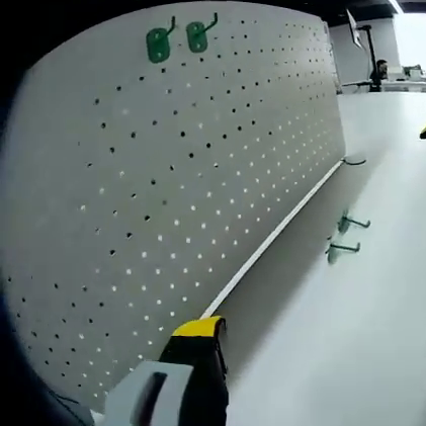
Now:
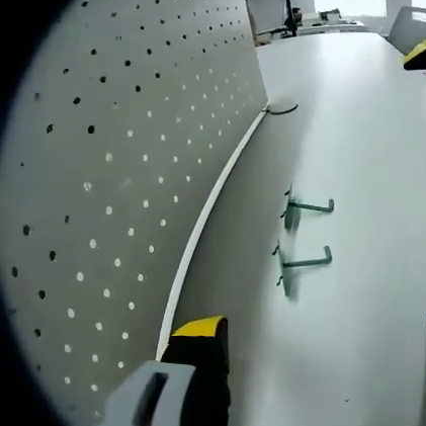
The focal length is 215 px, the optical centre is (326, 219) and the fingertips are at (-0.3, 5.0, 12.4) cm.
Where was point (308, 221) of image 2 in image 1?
[352, 229]
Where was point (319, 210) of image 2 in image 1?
[360, 225]
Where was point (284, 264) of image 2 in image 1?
[332, 245]
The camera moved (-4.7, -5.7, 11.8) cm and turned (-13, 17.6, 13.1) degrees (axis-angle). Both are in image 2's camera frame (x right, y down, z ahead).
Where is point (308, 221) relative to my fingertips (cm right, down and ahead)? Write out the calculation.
Match in image 1: (352, 229)
Lens distortion: small
Without the rotation = (352, 229) rotated by (13, -17.6, -13.1) degrees = (281, 181)
Disparity in y = 181 - 221 = -40 px
Pixels from centre = 181 - 219 = -38 px
Depth = (focal length × move down - pixels from centre × move ahead) / disparity = (215 × (-5.7) - (-38) × 11.8) / (-40) = (-1225.5 - (-448.4)) / (-40) = -777.1 / (-40) = 19.4 cm
Right of the camera = (x - centre x) × depth / focal length = (308 - 326) × 19.4 / 215 = -1.6 cm
Down from the camera = (y - centre y) × depth / focal length = (221 - 219) × 19.4 / 215 = 0.2 cm
From the fingertips = (right, down, depth) - fingertips = (-1.6, 0.2, 19.4) - (-0.3, 5.0, 12.4) = (-1.3, -4.8, 7.0) cm
Between the fingers? no
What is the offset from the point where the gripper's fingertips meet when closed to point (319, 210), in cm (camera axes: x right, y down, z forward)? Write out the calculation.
Match in image 1: (360, 225)
Lens distortion: small
Without the rotation = (360, 225) rotated by (13, -17.6, -13.1) degrees = (288, 175)
Disparity in y = 175 - 210 = -35 px
Pixels from centre = 175 - 219 = -44 px
Depth = (focal length × move down - pixels from centre × move ahead) / disparity = (215 × (-5.7) - (-44) × 11.8) / (-35) = (-1225.5 - (-519.2)) / (-35) = -706.3 / (-35) = 20.2 cm
Right of the camera = (x - centre x) × depth / focal length = (319 - 326) × 20.2 / 215 = -0.7 cm
Down from the camera = (y - centre y) × depth / focal length = (210 - 219) × 20.2 / 215 = -0.8 cm
From the fingertips = (right, down, depth) - fingertips = (-0.7, -0.8, 20.2) - (-0.3, 5.0, 12.4) = (-0.4, -5.8, 7.8) cm
Between the fingers? no
